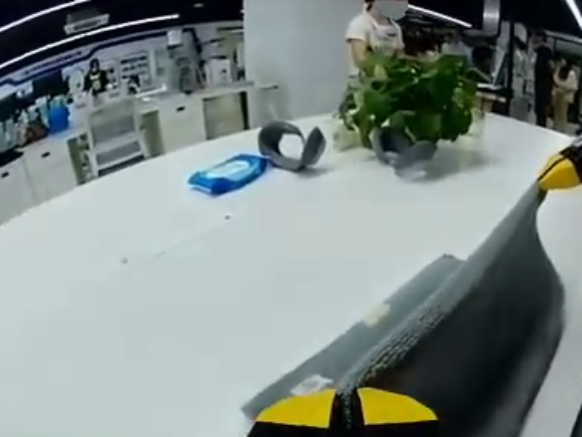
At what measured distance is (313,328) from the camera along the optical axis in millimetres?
340

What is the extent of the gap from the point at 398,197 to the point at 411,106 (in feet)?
0.876

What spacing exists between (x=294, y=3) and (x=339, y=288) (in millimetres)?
3398

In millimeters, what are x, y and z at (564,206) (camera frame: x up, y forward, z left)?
(38, 538, -598)

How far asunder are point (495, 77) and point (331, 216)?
1.908 meters

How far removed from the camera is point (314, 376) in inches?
11.09

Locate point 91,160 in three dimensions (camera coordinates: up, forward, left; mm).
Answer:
(472, 2232, 1619)

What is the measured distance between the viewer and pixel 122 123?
7.707ft

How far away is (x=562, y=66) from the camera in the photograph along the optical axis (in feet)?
11.172

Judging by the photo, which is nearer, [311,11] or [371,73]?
[371,73]

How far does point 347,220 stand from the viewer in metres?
0.547

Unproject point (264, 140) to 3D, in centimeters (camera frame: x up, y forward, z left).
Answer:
(19.4, 80.7, 7.2)

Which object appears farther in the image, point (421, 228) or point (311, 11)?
point (311, 11)

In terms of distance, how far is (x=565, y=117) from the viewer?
361.5cm

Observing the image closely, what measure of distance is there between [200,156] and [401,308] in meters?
0.789

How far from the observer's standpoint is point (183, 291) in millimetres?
415

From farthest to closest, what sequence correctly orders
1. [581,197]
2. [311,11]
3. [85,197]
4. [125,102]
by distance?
[311,11] > [125,102] > [85,197] > [581,197]

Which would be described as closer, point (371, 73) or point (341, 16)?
point (371, 73)

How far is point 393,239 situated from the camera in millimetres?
485

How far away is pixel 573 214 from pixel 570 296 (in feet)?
1.042

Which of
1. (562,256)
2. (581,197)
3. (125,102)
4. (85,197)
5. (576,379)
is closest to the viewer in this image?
(576,379)

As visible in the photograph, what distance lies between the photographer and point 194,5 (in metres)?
5.082

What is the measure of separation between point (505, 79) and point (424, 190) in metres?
1.724
